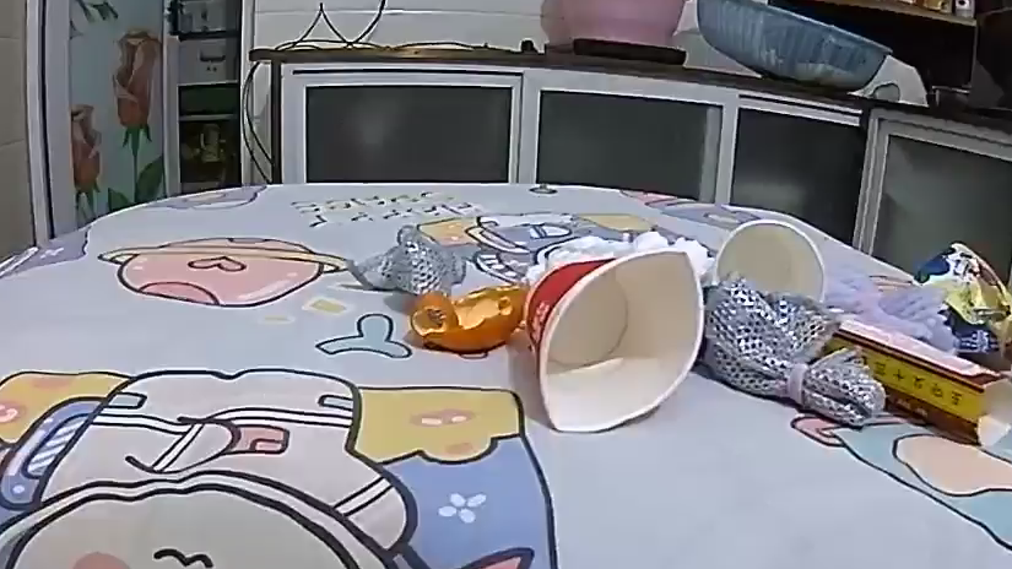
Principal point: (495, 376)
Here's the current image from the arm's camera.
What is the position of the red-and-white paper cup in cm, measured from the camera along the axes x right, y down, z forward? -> (5.0, -2.3, 32.5)
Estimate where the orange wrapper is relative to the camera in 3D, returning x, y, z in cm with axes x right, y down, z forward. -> (-1.8, -3.8, 39.9)
